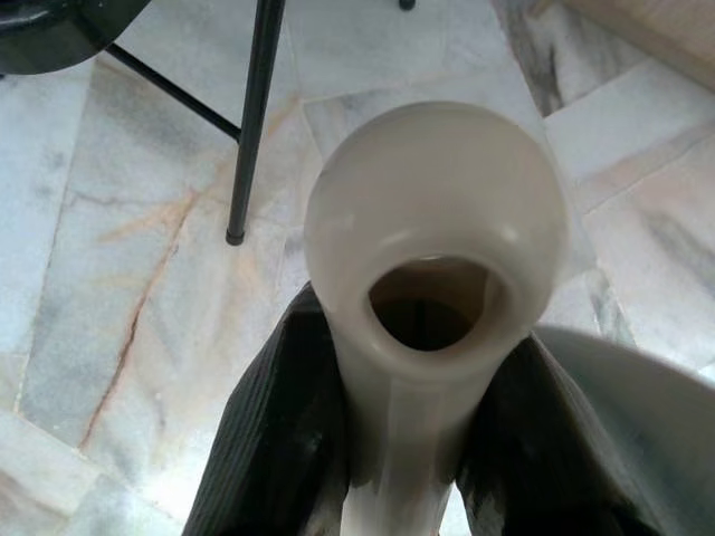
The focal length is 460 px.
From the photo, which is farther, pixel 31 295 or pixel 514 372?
pixel 31 295

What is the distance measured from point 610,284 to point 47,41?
0.689m

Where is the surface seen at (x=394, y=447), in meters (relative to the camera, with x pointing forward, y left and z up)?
(0.065, -0.005, -0.026)

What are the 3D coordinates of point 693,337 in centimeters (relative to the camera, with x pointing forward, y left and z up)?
(65.8, -47.9, -10.2)

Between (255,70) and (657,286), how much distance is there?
620 millimetres

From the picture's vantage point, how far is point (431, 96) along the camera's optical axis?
0.670 metres

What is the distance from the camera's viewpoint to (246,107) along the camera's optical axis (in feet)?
1.471

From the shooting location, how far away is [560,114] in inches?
26.89

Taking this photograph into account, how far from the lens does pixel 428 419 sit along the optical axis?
62 mm

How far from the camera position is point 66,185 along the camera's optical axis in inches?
25.98

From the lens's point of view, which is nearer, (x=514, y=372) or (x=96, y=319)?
(x=514, y=372)

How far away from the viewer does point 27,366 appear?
0.652m

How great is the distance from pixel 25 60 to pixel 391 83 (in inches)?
19.78

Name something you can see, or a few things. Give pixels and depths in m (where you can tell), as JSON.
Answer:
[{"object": "white handle", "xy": [431, 279], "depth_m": 0.058}, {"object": "pale handle", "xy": [431, 256]}, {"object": "marble floor", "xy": [124, 302], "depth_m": 0.652}]

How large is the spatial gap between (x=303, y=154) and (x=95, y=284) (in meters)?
0.353

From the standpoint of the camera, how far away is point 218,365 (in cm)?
64.7

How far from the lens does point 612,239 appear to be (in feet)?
2.182
